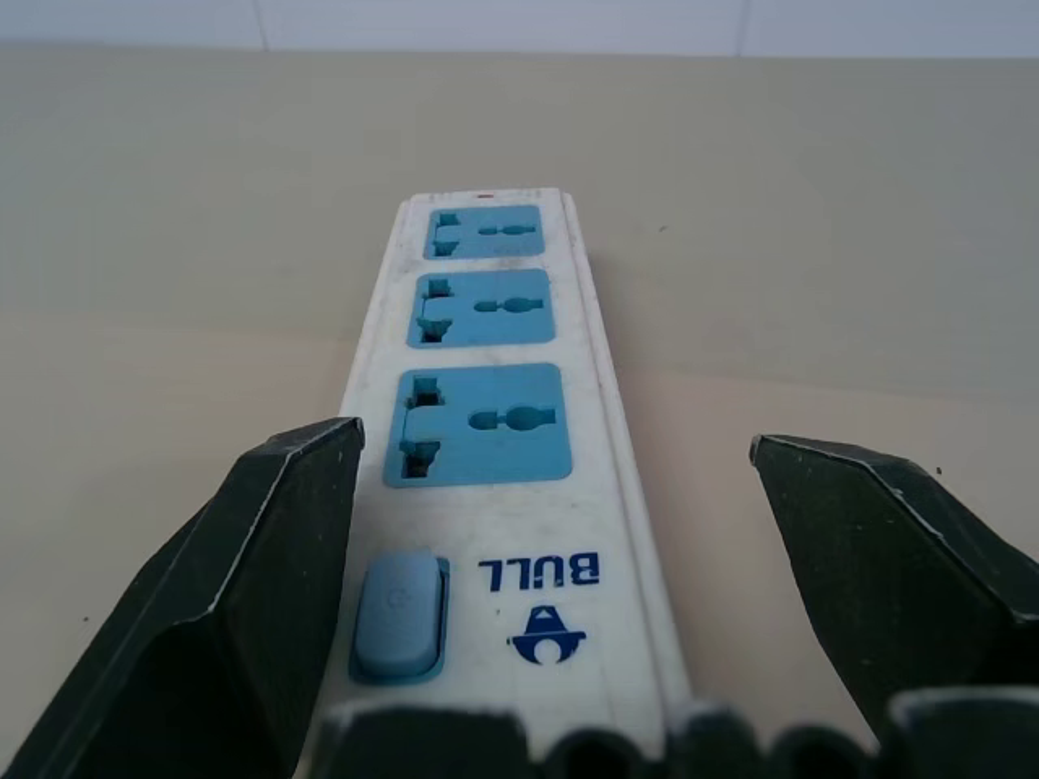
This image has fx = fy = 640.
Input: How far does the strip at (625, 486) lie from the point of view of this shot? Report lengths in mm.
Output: 105 millimeters.
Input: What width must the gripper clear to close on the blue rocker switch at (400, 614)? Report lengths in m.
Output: 0.012 meters.
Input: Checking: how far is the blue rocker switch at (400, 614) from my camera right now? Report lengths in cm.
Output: 8.6 centimeters.
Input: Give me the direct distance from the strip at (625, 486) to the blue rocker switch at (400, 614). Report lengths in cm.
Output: 4.1 centimeters.
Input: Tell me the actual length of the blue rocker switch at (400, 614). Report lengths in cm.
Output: 1.8 centimeters.
